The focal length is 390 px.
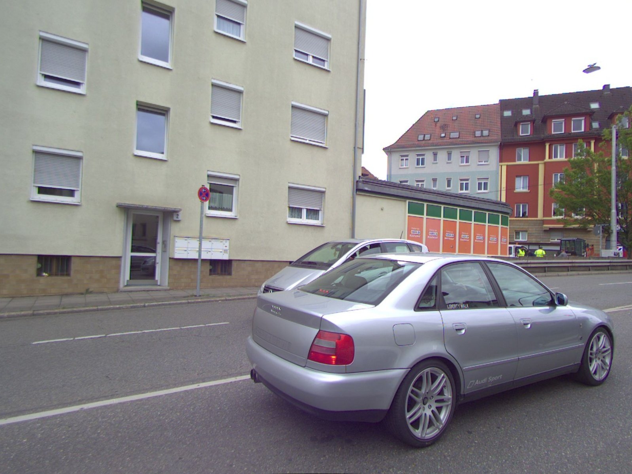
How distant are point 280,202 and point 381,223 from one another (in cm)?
491

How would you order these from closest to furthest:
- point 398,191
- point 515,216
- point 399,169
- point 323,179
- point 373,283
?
point 373,283, point 323,179, point 398,191, point 515,216, point 399,169

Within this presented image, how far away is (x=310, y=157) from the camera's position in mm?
14659

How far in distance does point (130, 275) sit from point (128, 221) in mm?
1912

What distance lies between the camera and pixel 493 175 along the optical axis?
48343 mm

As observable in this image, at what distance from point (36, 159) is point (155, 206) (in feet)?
10.1

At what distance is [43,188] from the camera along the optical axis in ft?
34.5

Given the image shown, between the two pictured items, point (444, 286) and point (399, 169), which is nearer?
point (444, 286)

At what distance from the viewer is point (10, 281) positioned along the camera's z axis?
32.5 feet

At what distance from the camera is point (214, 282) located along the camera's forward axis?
12665 millimetres

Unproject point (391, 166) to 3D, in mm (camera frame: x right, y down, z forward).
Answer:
(10370, -9220, 53237)

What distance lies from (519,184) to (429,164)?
11073 mm

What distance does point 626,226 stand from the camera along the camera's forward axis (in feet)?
84.7

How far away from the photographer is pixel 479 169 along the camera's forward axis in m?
49.0

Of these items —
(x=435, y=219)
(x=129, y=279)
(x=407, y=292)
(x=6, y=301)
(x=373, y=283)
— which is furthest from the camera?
(x=435, y=219)

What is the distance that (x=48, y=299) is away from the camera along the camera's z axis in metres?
9.41

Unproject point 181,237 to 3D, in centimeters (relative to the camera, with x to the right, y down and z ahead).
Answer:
(-414, 1, 1201)

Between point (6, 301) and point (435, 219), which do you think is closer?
point (6, 301)

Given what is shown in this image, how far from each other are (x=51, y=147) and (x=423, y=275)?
10381 millimetres

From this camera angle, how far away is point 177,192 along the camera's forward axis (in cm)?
1206

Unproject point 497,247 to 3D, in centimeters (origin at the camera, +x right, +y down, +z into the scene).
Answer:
(990, 53, 2108)

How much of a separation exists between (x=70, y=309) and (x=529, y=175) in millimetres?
50319

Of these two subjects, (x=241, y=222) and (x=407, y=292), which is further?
(x=241, y=222)
